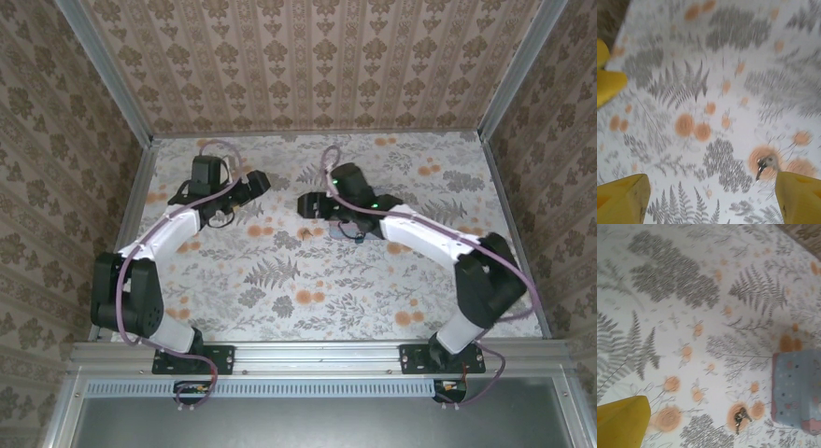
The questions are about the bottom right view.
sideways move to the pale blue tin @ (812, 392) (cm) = 11 right
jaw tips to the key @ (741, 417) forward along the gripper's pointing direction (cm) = 12
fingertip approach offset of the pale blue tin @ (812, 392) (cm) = 14
